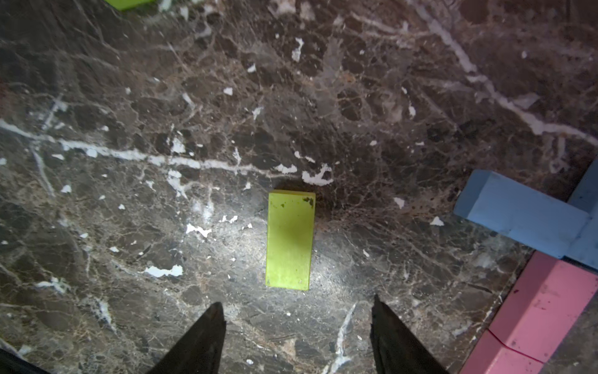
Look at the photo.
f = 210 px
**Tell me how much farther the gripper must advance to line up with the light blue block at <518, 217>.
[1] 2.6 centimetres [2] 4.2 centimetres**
[2]

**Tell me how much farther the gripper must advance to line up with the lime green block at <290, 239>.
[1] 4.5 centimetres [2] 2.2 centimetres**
[1]

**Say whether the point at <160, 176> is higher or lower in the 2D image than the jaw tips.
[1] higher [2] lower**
[1]

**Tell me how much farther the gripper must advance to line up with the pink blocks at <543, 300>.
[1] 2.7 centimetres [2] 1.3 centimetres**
[1]

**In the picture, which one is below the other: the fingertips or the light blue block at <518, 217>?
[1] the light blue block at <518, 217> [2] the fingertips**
[2]

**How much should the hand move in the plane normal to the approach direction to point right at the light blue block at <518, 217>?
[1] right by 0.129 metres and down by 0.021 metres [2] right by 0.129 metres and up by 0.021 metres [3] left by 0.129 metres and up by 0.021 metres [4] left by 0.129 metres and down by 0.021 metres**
[2]

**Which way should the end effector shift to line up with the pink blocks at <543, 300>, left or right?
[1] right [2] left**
[1]

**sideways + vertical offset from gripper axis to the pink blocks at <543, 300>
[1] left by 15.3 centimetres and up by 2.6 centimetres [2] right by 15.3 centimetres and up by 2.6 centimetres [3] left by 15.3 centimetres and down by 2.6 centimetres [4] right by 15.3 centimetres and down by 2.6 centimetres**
[4]

